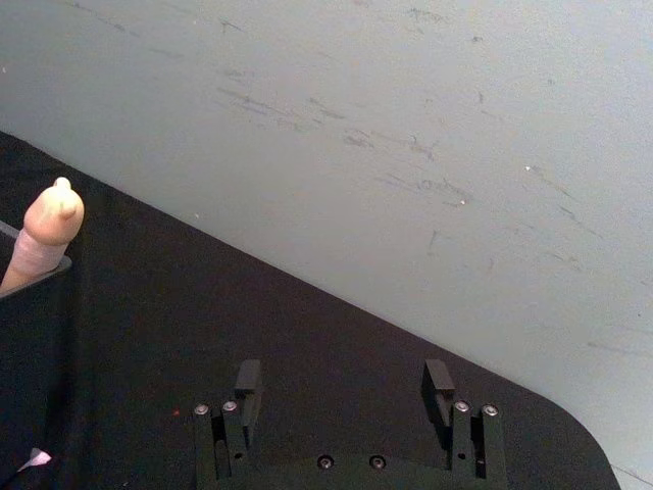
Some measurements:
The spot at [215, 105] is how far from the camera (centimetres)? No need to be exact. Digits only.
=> 42
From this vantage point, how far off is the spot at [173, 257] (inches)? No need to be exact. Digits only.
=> 16
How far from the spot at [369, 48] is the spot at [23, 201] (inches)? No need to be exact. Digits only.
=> 14
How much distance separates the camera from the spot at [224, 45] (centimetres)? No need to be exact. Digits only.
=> 39
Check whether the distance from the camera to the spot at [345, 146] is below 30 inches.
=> Yes
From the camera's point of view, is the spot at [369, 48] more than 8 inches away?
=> Yes
